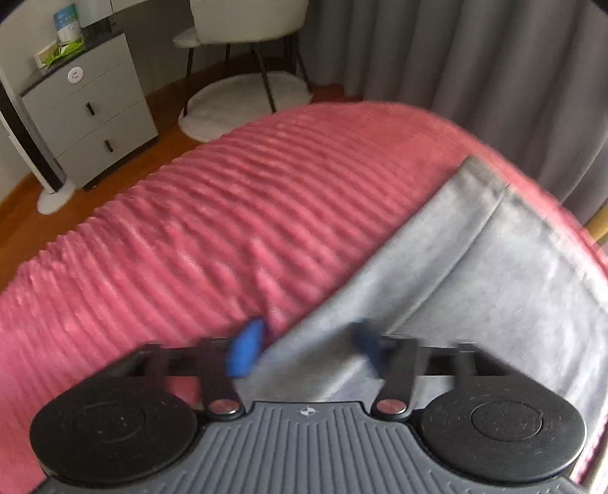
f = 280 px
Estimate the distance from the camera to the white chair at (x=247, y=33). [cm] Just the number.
76.3
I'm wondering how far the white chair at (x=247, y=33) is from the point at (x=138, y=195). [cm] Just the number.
94.1
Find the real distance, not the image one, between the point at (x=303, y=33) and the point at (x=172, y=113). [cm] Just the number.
73.0
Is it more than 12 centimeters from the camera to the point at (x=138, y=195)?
Yes
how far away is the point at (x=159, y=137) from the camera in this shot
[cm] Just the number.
102.6
